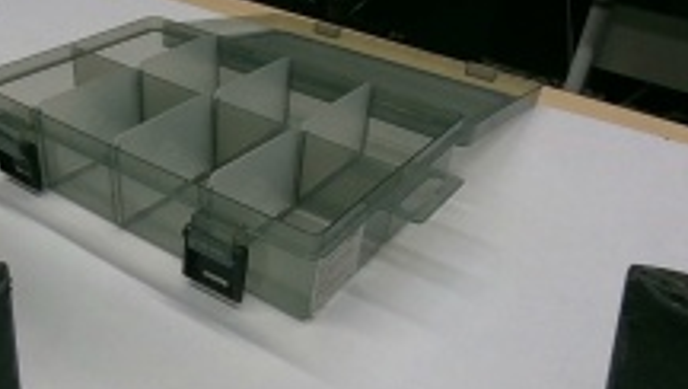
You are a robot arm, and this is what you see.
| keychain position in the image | Not in this picture |
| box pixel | x=246, y=157 |
